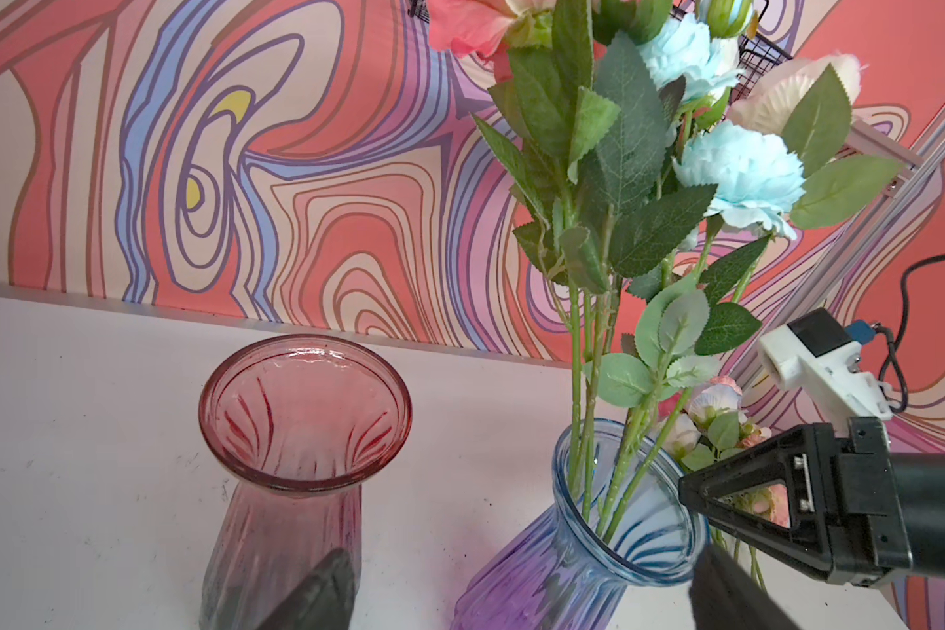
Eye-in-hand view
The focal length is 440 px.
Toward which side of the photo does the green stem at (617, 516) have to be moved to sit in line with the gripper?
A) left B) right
A
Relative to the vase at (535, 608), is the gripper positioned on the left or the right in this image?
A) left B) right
A
